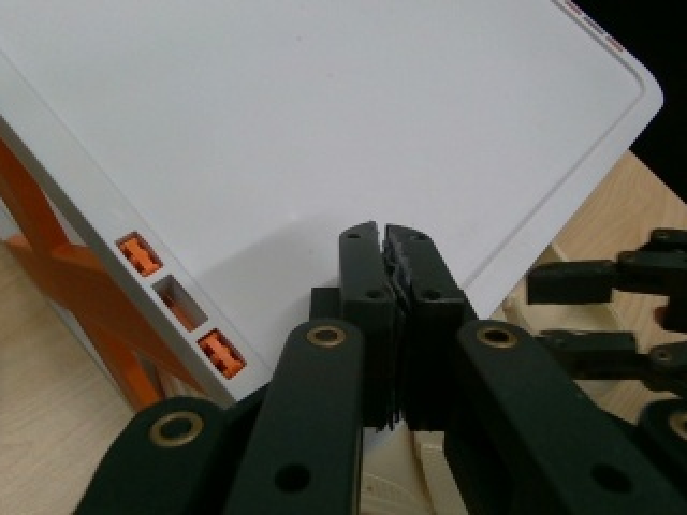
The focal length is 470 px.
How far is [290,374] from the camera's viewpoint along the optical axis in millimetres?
63

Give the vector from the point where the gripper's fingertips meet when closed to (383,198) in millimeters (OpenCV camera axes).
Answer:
(3, -18, 18)

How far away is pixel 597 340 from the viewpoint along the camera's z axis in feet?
0.645

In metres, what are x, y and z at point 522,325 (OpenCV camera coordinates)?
(0.133, 0.050, 0.348)

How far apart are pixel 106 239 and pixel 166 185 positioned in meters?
0.020

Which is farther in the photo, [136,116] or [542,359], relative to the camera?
[136,116]

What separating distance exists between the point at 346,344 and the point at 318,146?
0.246 feet

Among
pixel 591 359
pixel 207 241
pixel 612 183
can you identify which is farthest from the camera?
pixel 612 183

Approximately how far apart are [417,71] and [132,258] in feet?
0.382

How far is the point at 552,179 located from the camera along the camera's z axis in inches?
6.26

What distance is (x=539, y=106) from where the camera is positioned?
17.8cm

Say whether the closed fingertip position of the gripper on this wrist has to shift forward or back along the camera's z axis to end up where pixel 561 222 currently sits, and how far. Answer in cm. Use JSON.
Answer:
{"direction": "forward", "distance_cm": 3.7}

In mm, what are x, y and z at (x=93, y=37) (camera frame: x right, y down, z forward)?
(-66, -58, 120)

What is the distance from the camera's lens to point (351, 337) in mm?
71

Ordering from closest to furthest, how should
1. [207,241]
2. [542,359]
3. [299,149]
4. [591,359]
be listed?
[542,359], [207,241], [299,149], [591,359]

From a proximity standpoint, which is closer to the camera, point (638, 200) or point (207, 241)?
point (207, 241)

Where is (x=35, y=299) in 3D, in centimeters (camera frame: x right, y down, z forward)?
(-16.2, 2.2, 24.1)

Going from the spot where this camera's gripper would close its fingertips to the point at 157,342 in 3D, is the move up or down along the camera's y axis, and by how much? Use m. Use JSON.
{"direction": "down", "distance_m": 0.019}

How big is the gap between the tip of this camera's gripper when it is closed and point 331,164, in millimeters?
35

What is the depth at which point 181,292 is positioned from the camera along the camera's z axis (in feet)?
0.315

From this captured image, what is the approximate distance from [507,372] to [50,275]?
17.0 centimetres

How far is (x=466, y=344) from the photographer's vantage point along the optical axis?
0.070m

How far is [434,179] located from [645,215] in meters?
0.434

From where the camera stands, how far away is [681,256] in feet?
0.720

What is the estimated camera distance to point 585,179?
0.539 ft

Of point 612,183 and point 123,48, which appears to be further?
point 612,183

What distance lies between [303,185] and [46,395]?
18.8 cm
